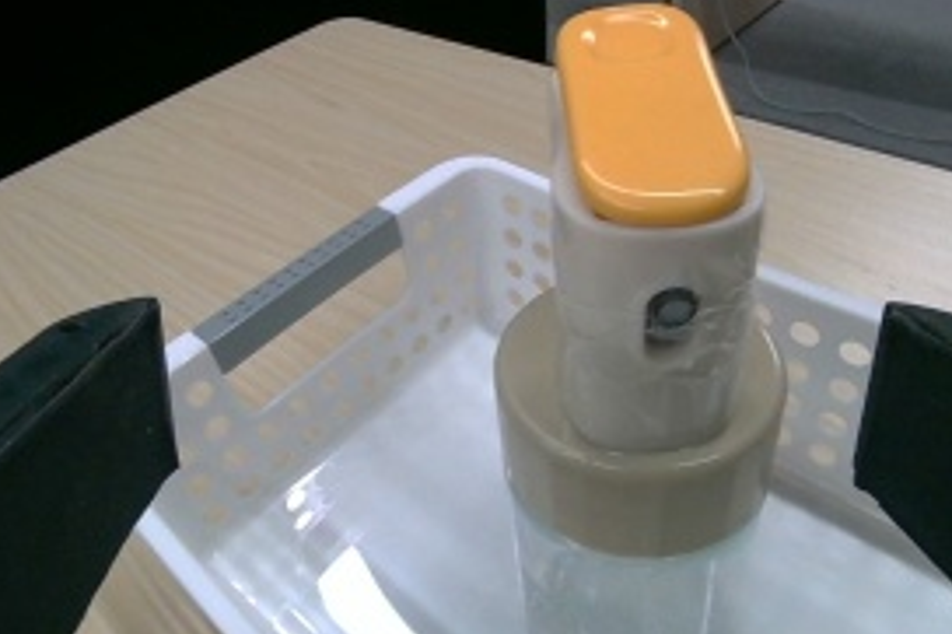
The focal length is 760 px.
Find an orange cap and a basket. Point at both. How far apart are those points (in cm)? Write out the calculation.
Orange cap: at (659, 155), depth ≈ 11.6 cm
Basket: at (323, 527), depth ≈ 26.1 cm
Difference in the image plane ≈ 12.8 cm
Depth difference = 26.1 - 11.6 = 14.5 cm
Distance = √(difference in the image plane² + depth difference²) = √(12.8² + 14.5²) = 19.3 cm
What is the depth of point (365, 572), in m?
0.25
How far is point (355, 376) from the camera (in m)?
0.28
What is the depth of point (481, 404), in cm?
29.3
